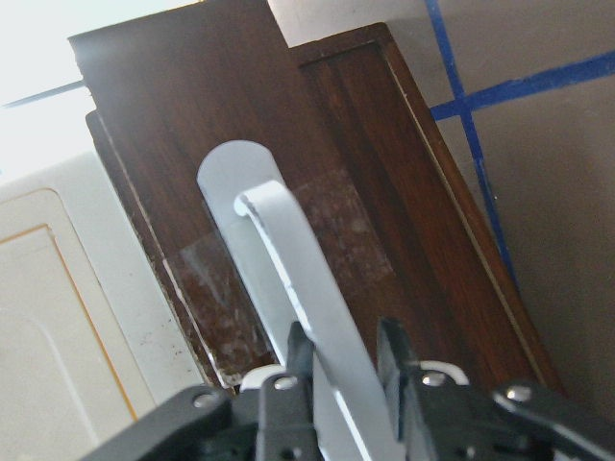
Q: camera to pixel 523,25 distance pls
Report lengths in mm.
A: 221 mm
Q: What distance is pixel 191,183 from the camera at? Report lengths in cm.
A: 16.1 cm
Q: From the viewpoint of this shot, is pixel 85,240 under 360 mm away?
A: yep
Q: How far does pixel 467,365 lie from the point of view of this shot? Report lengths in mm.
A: 287 mm
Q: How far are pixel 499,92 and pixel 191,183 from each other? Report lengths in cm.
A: 18.2 cm
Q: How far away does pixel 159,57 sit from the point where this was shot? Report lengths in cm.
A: 16.2 cm
